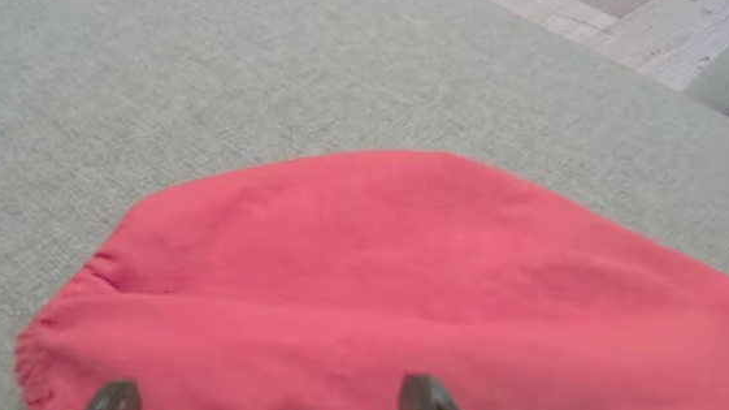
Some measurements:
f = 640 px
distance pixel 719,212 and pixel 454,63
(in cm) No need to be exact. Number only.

11

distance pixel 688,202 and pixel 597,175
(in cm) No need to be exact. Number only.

3

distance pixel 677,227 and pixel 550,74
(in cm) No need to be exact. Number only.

10

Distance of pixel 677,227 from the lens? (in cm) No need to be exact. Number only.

22

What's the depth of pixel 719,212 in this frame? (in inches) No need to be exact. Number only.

9

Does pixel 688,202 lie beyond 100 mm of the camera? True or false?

true

